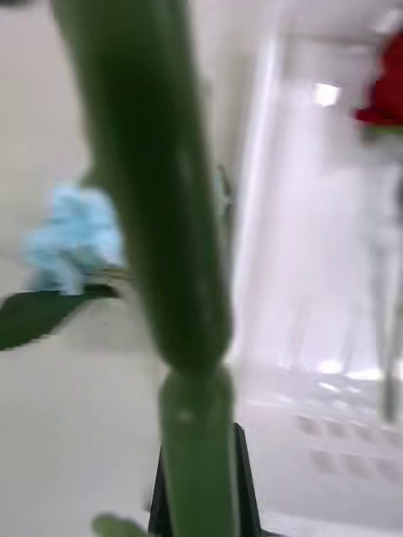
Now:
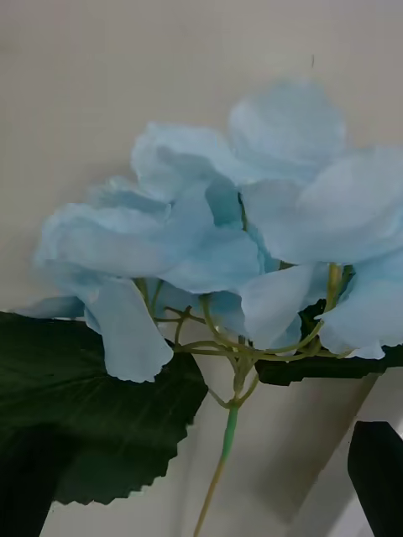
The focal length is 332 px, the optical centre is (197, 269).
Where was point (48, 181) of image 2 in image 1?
[34, 226]
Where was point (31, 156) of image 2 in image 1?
[23, 216]
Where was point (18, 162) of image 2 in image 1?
[18, 221]
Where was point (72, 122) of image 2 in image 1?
[37, 194]
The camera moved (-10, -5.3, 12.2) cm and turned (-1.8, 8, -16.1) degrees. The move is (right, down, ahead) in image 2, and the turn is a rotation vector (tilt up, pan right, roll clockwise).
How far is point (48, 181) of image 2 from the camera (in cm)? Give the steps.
Match in image 1: (34, 226)
Lens distortion: small
Without the rotation = (34, 226) rotated by (1.8, -8, 16.1) degrees = (-7, 157)
Shift in x = -7 − 48 = -55 px
Pixels from centre = -7 − 197 = -204 px
Depth = (focal length × move right − pixels from centre × move ahead) ÷ shift = (332 × (-10) − (-204) × 12.2) ÷ (-55) = (-3320 − (-2488.8)) ÷ (-55) = -831.2 ÷ (-55) = 15.1 cm
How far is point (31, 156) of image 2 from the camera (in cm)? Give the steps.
Match in image 1: (23, 216)
Lens distortion: small
Without the rotation = (23, 216) rotated by (1.8, -8, 16.1) degrees = (-16, 143)
Shift in x = -16 − 31 = -47 px
Pixels from centre = -16 − 197 = -213 px
Depth = (focal length × move right − pixels from centre × move ahead) ÷ shift = (332 × (-10) − (-213) × 12.2) ÷ (-47) = (-3320 − (-2598.6)) ÷ (-47) = -721.4 ÷ (-47) = 15.3 cm
